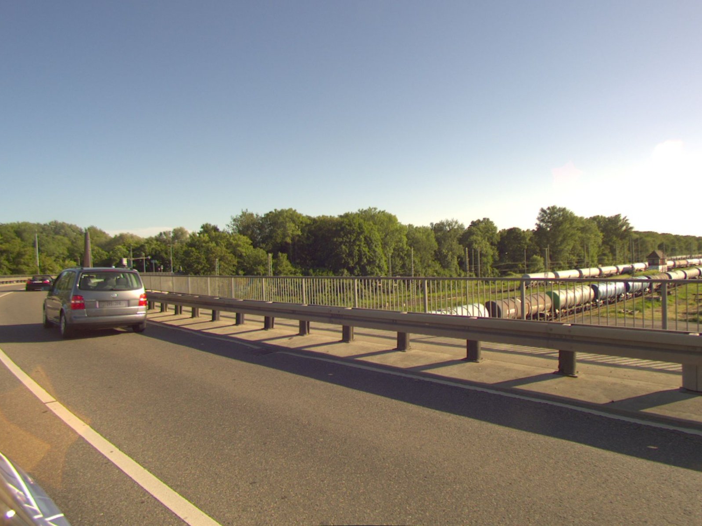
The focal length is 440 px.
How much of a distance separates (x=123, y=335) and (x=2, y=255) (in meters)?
76.7

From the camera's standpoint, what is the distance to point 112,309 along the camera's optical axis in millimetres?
9193

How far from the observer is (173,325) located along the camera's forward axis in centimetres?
1210

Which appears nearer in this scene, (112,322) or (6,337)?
(112,322)

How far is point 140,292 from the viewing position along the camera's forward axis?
949 cm

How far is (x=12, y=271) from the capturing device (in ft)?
240

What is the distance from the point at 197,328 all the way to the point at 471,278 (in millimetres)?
6821

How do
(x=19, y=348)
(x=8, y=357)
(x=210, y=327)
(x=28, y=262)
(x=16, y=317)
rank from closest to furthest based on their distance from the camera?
(x=8, y=357) < (x=19, y=348) < (x=210, y=327) < (x=16, y=317) < (x=28, y=262)

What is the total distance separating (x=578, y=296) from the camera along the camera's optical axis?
7.90 meters

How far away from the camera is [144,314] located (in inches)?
378

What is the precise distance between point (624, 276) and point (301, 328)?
6.45 metres

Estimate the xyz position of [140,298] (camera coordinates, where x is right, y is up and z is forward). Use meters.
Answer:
(-4.50, -0.73, 9.54)

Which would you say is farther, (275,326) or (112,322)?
(275,326)

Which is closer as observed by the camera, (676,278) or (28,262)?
(676,278)

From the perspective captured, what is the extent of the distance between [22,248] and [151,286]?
270 ft

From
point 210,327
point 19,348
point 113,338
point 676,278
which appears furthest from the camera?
point 210,327

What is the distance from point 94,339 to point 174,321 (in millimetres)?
2730

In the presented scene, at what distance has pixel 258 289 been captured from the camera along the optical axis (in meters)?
15.9

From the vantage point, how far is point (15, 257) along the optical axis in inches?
2809

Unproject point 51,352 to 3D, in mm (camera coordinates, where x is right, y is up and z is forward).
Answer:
(-5599, -1627, 8390)

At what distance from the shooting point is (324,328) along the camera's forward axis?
975cm

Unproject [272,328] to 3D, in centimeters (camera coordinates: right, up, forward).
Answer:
(-181, -146, 1017)

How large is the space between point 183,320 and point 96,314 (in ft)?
12.2
